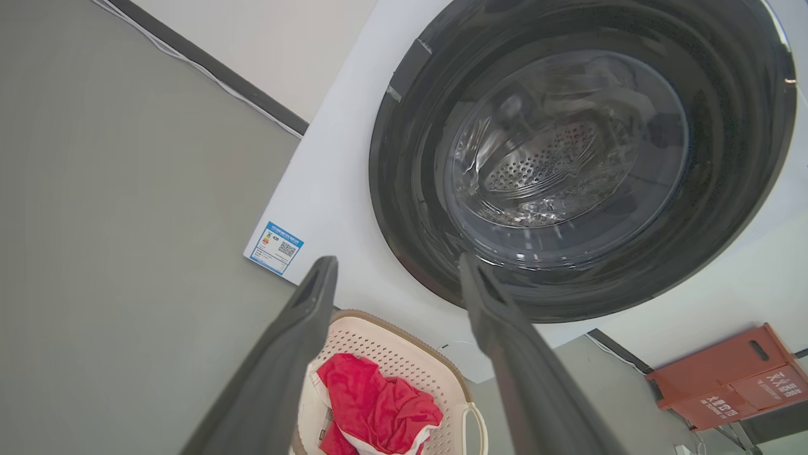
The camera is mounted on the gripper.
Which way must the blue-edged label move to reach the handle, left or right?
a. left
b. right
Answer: b.
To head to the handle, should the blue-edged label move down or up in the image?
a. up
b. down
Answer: b.
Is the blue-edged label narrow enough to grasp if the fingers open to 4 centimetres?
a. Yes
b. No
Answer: b.
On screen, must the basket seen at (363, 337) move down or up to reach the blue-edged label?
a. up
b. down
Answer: a.
